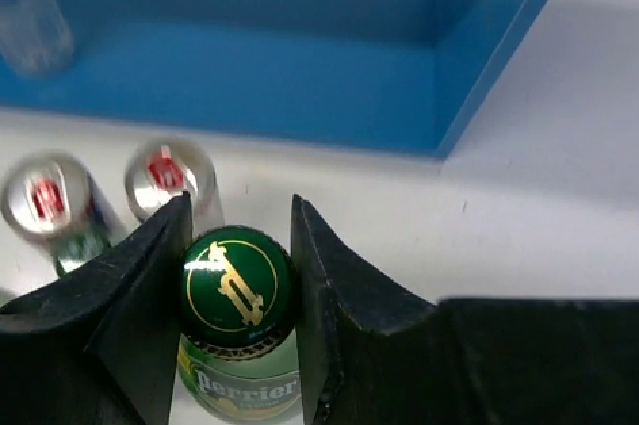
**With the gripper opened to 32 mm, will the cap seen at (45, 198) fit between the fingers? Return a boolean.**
false

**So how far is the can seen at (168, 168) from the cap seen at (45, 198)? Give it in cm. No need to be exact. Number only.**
7

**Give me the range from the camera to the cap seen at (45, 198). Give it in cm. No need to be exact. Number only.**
30

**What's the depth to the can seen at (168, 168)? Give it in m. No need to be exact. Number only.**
0.30

